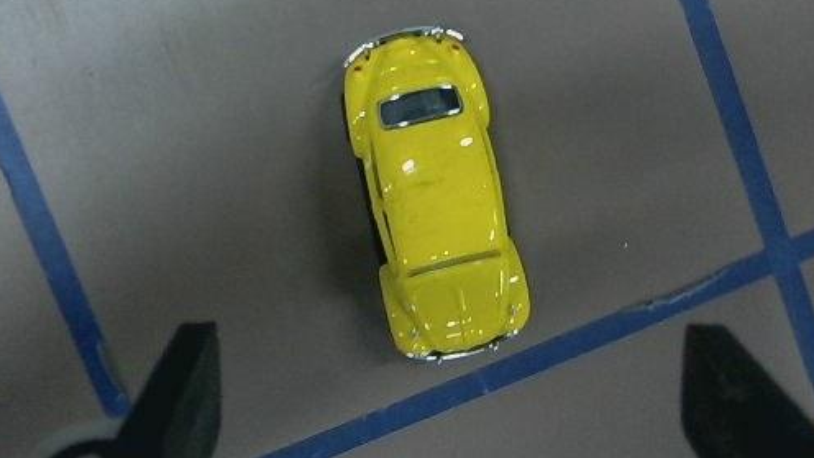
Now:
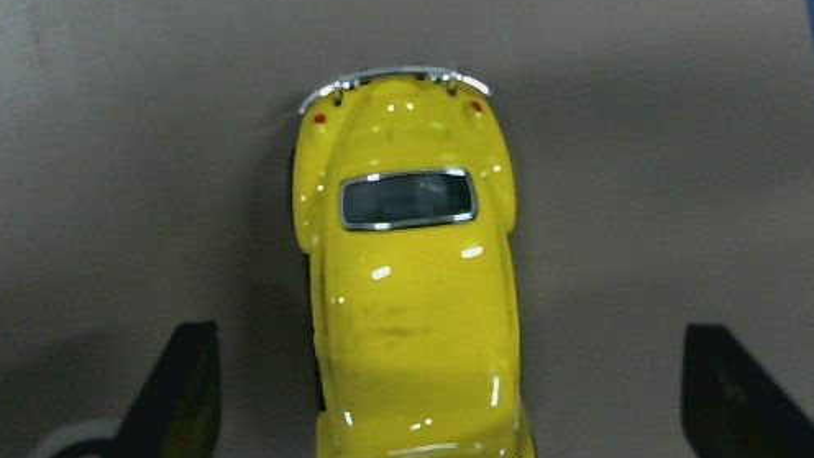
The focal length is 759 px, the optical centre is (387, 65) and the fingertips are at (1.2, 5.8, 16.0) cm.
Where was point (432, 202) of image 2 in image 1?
[434, 106]
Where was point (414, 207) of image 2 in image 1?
[423, 110]
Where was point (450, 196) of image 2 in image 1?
[445, 102]
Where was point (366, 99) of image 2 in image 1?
[385, 52]
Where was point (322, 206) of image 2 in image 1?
[366, 122]
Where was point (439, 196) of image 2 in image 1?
[438, 102]
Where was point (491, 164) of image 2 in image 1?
[470, 83]
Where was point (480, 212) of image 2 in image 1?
[465, 109]
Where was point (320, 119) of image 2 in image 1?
[358, 68]
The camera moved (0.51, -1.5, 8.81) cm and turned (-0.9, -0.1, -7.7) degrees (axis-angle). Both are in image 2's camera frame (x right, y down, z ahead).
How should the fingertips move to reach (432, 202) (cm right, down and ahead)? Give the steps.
Same point in image 1: (434, 106)
Lens distortion: small
With the camera's turn undone = (434, 106) rotated by (0.9, 0.1, 7.7) degrees = (430, 100)
Parallax in y = 100 - 202 = -102 px
Pixels from centre = 100 - 65 = 35 px
Depth = (focal length · move down - pixels from centre · move ahead) / parallax = (759 · (-1.5) - 35 · 8.81) / (-102) = (-1138.5 - 308.35) / (-102) = -1446.85 / (-102) = 14.2 cm
Right of the camera = (x - centre x) · depth / focal length = (432 - 387) · 14.2 / 759 = 0.8 cm
Down from the camera = (y - centre y) · depth / focal length = (202 - 65) · 14.2 / 759 = 2.6 cm
From the fingertips = (right, down, depth) - fingertips = (0.8, 2.6, 14.2) - (1.2, 5.8, 16.0) = (-0.4, -3.2, -1.8) cm
Would the fingertips close on that exact spot? no
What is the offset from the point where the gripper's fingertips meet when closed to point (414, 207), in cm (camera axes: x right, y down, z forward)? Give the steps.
Same point in image 1: (423, 110)
Lens distortion: small
With the camera's turn undone = (423, 110) rotated by (0.9, 0.1, 7.7) degrees = (419, 103)
Parallax in y = 103 - 207 = -104 px
Pixels from centre = 103 - 65 = 38 px
Depth = (focal length · move down - pixels from centre · move ahead) / parallax = (759 · (-1.5) - 38 · 8.81) / (-104) = (-1138.5 - 334.78) / (-104) = -1473.28 / (-104) = 14.2 cm
Right of the camera = (x - centre x) · depth / focal length = (414 - 387) · 14.2 / 759 = 0.5 cm
Down from the camera = (y - centre y) · depth / focal length = (207 - 65) · 14.2 / 759 = 2.7 cm
From the fingertips = (right, down, depth) - fingertips = (0.5, 2.7, 14.2) - (1.2, 5.8, 16.0) = (-0.7, -3.1, -1.8) cm
Would the fingertips close on that exact spot? no
